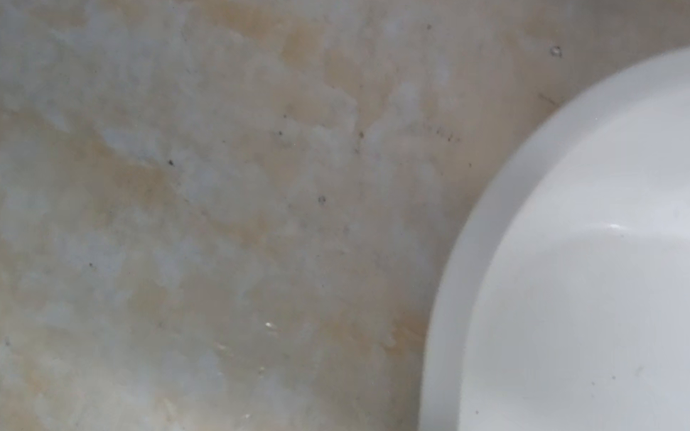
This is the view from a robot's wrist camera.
- viewer distance to the bench at (68, 237): 15.0 centimeters
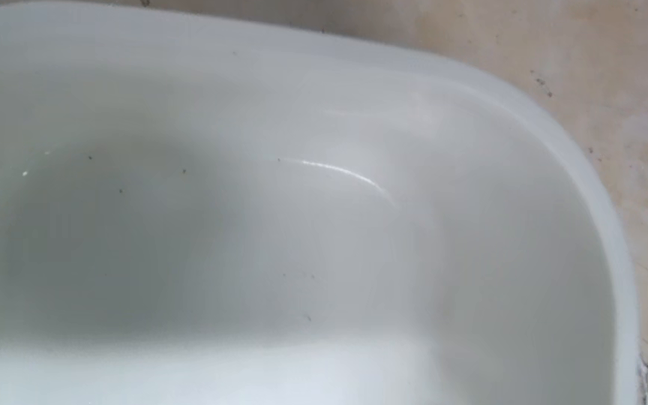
- viewer distance to the surface at (115, 217): 14.7 centimeters
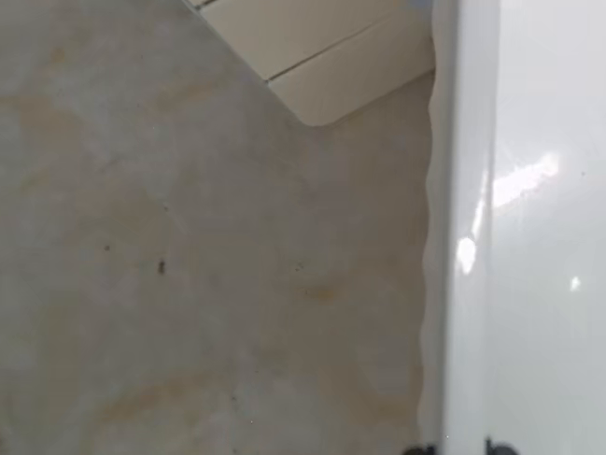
- viewer distance to the surface at (194, 347): 32.6 centimeters
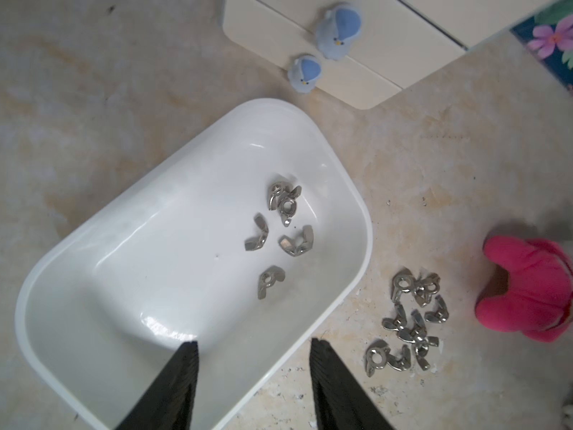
- viewer distance to the surface at (377, 52): 20.0 centimeters
